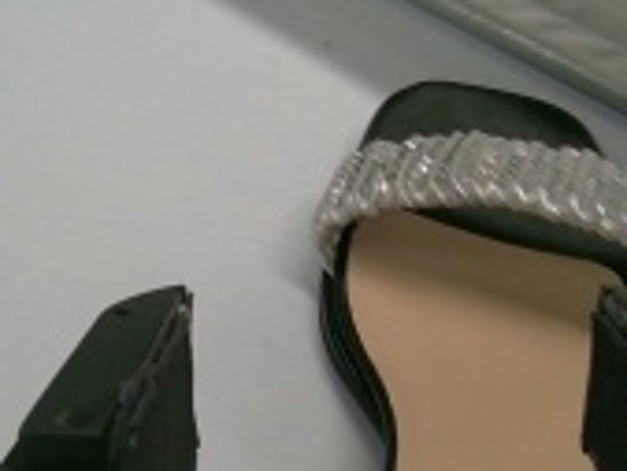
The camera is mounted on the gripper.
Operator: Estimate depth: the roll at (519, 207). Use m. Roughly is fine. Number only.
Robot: roll not found
Operator: Where in the image can you see the sandal?
Robot: (476, 413)
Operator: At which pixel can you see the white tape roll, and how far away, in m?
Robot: white tape roll not found
